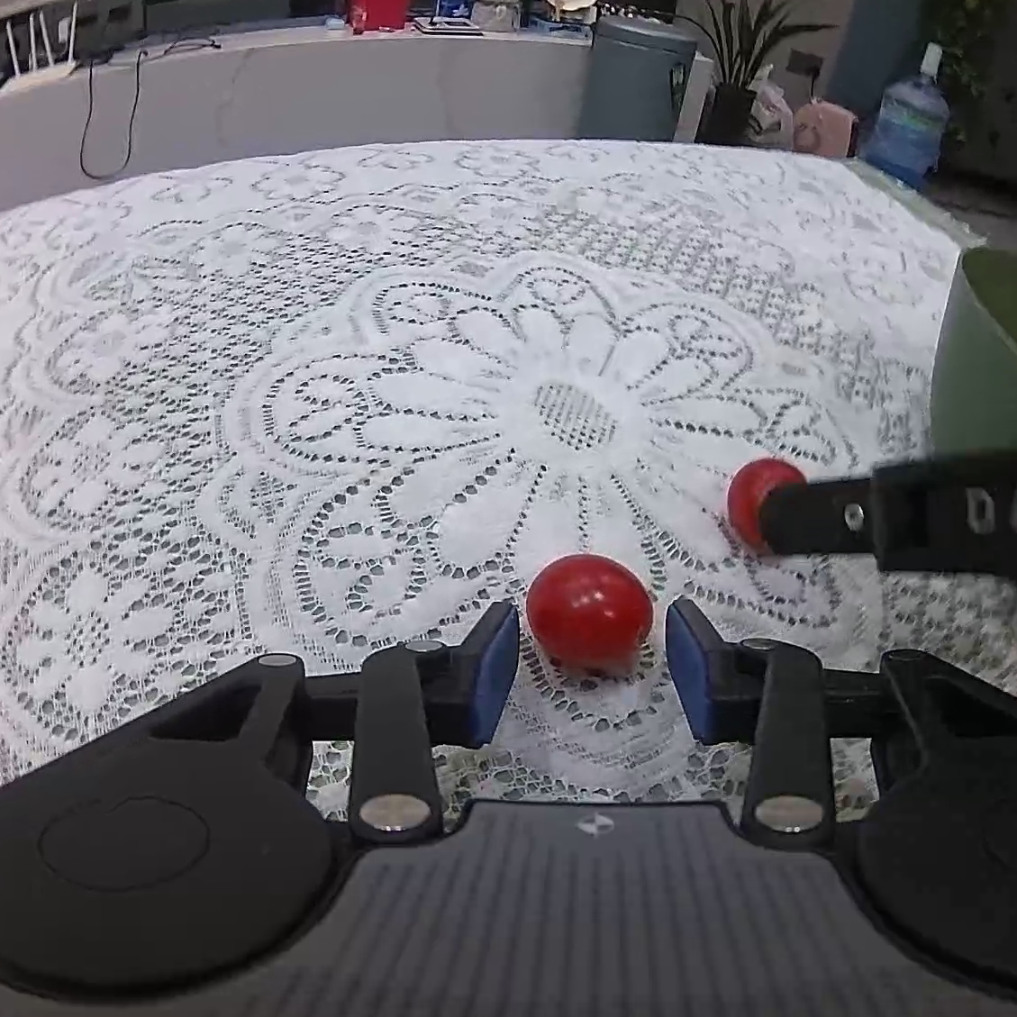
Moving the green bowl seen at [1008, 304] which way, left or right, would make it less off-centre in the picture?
Left.
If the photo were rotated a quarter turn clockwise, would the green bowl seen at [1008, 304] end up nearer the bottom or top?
Bottom.
